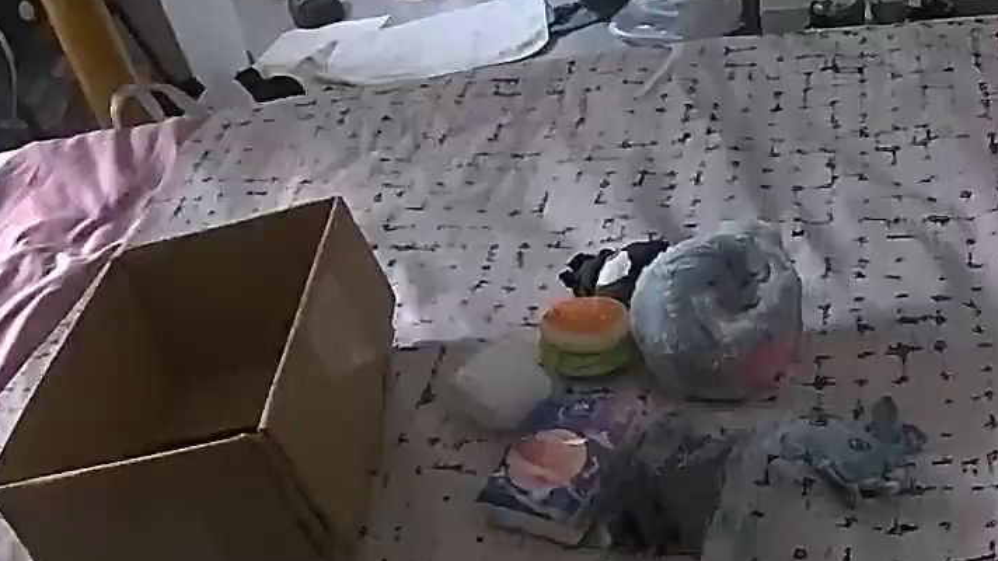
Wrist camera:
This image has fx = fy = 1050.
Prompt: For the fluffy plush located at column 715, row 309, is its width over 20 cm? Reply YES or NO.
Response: NO

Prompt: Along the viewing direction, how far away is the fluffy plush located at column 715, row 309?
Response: 46.2 cm

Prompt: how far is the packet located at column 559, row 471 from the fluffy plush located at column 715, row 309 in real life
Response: 10.0 cm

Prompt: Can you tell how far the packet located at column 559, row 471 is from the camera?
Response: 44.9 cm

